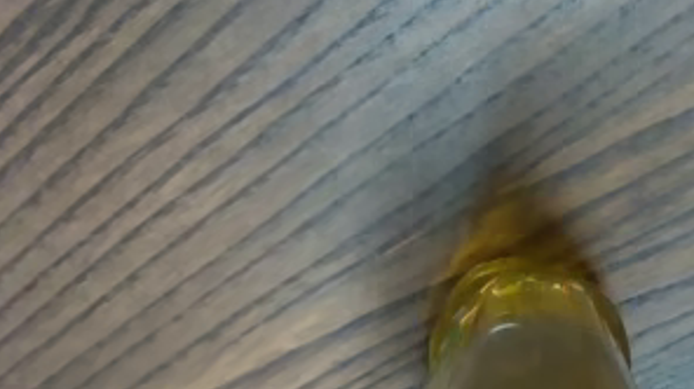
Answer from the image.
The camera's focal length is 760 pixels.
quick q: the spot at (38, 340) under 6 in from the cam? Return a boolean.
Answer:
False
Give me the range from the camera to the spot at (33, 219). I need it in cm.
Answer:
Its depth is about 20.7 cm.
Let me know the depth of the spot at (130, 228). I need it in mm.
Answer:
Roughly 201 mm.
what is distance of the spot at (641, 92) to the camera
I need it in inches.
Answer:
6.5 in from the camera.
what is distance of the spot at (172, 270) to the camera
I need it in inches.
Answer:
It's about 7.9 in away.
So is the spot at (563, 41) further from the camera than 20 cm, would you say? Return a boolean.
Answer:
False
